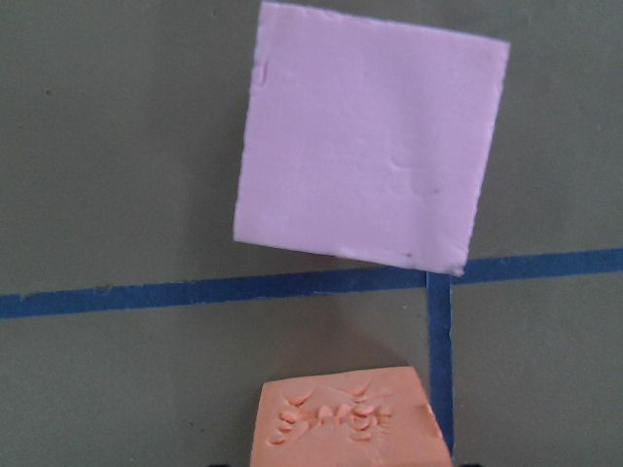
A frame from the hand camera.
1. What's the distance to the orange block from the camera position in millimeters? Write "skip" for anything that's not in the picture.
146
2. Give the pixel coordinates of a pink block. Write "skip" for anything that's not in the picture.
370,135
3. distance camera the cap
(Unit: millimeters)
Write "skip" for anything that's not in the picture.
skip
